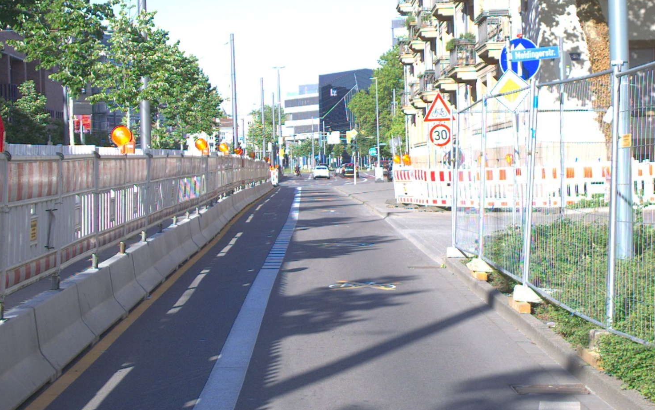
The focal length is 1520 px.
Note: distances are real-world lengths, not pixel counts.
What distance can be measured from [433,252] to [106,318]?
11.8 m

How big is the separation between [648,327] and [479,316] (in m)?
4.92

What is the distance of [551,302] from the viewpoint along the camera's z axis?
45.8 ft

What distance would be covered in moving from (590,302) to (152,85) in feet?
104

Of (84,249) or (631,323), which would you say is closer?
(631,323)

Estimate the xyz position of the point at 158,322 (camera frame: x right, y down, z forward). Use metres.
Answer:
(-1.59, 1.10, 14.33)

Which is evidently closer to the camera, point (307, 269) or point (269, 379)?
point (269, 379)

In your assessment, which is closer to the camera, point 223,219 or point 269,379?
point 269,379

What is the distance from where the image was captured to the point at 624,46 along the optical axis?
34897 mm

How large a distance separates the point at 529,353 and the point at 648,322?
2.18 meters

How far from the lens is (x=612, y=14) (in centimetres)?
4076

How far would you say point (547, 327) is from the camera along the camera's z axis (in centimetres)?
1296

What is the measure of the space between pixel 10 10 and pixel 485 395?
46.2 ft

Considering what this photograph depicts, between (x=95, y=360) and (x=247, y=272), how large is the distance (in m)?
8.49

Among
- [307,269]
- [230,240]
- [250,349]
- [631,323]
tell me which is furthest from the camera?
[230,240]

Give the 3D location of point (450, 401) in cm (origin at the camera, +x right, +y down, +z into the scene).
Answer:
(81, 128, 1003)

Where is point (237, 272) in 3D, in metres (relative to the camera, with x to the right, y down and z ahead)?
(-1.20, 0.89, 20.20)

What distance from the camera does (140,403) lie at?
380 inches

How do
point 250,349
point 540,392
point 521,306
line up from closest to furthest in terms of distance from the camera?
point 540,392 → point 250,349 → point 521,306

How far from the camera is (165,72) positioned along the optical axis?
4301 centimetres

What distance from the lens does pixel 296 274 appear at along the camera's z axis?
19.8 m

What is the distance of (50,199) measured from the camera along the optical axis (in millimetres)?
10897

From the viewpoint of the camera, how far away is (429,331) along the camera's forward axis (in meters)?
13.6
